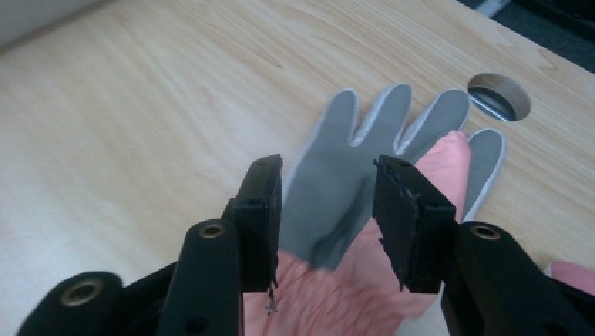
<question>Compute the depth of the point at (114, 210) in camera coordinates. (in m) No need to be exact. Number only.</question>
<answer>0.18</answer>
<question>i need the depth for the point at (106, 252)
(in m) No need to be exact. Number only.</question>
<answer>0.17</answer>
<question>Which is closer to the camera if you compare the point at (400, 145) and the point at (355, 22)?</question>
<answer>point at (400, 145)</answer>
<question>How far is the point at (480, 192) from me, looking through this camera? (in m) No need to be exact. Number only.</question>
<answer>0.17</answer>
<question>Camera distance of the point at (155, 269)? (in m) No need to be exact. Number only.</question>
<answer>0.17</answer>
